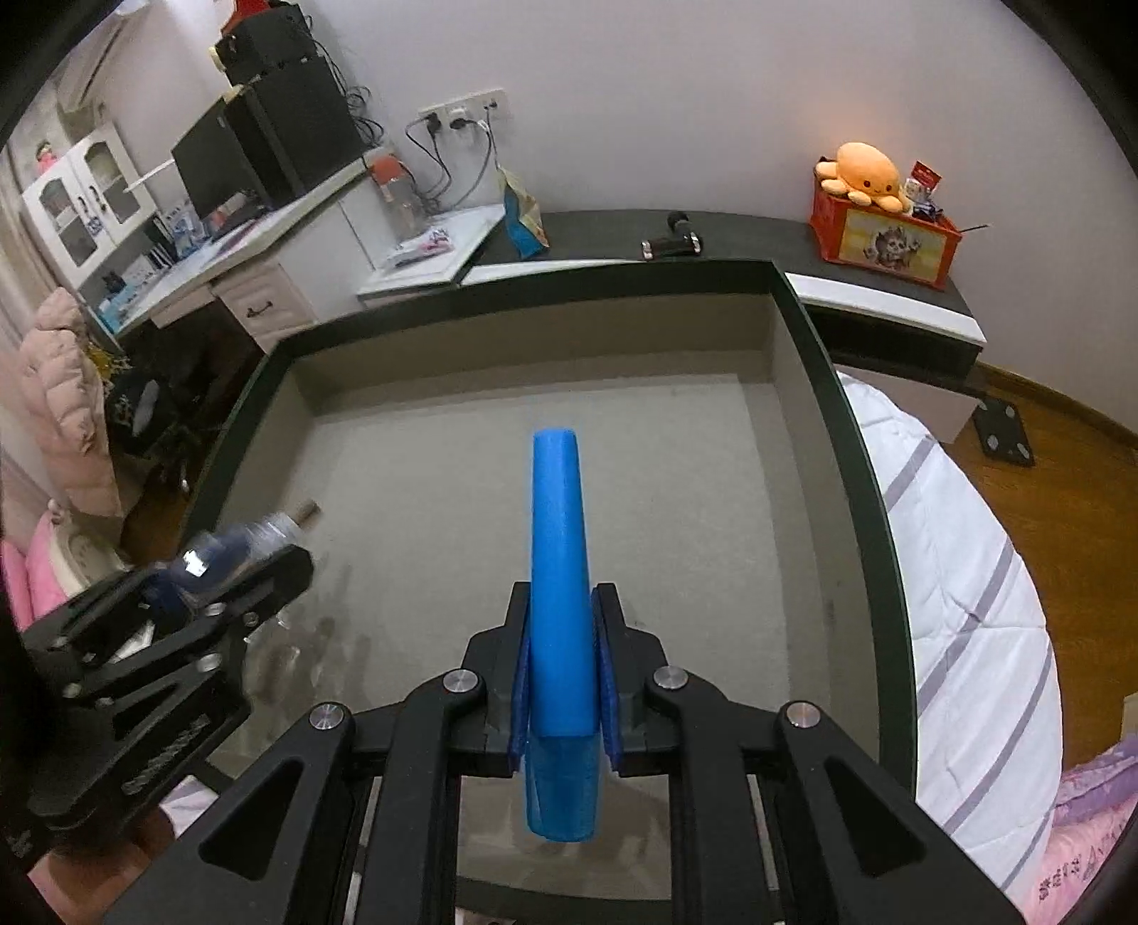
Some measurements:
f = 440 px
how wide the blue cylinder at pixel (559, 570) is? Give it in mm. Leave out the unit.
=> 14
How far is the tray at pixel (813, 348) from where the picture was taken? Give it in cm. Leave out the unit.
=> 13.4
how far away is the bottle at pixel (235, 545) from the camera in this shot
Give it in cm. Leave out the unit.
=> 13.7
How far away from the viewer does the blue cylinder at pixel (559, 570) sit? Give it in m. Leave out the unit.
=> 0.103
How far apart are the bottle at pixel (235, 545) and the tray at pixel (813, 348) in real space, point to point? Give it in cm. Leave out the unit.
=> 23.2
